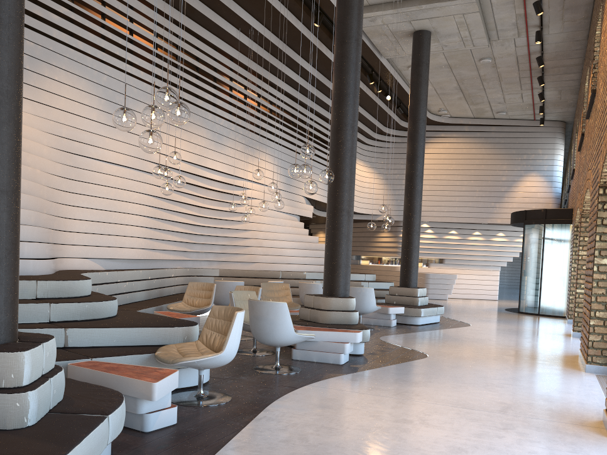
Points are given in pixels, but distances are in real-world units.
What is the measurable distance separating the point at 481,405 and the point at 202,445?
2.55m

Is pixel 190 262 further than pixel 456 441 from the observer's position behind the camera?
Yes

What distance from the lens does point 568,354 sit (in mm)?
7899

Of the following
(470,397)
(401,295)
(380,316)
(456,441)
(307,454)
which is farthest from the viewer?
(401,295)

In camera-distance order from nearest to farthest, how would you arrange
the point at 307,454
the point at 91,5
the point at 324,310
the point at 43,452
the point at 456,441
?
the point at 43,452, the point at 307,454, the point at 456,441, the point at 324,310, the point at 91,5

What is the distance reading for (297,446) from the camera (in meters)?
3.42

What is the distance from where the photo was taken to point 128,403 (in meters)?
3.61

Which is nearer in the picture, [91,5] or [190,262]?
[91,5]

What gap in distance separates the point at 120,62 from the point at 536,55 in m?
9.51

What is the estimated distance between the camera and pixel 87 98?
26.3 ft

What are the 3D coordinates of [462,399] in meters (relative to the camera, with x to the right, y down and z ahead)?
(1.44, 1.55, 4.88)

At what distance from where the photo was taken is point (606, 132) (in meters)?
6.12

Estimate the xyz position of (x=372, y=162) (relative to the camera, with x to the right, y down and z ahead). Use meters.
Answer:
(2.42, -2.23, 19.66)

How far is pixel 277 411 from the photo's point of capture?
421cm

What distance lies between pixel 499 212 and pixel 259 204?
12578 millimetres

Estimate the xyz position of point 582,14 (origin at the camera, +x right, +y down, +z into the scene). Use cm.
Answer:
(535, -407, 1118)

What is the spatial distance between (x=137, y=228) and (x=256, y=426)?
5.89 metres

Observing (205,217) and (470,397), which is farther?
(205,217)

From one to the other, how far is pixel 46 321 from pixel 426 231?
1654 cm

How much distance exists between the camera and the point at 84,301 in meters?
4.97

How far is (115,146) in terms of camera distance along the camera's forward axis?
8.50 m

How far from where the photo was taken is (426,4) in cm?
1075

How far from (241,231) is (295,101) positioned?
413 centimetres
